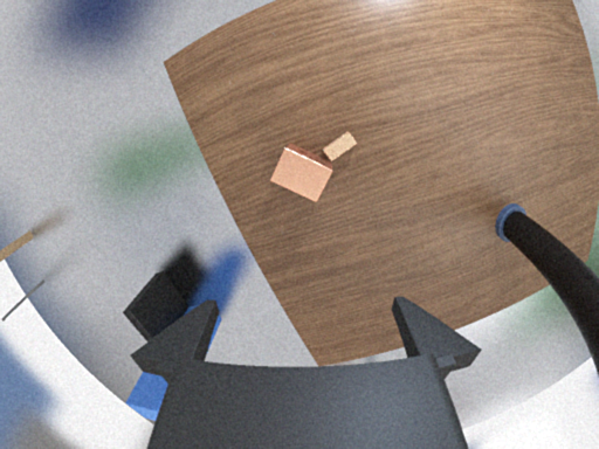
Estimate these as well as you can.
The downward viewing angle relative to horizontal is 65°.
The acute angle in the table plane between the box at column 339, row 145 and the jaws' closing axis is 37°.
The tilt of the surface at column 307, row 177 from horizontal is 0°.
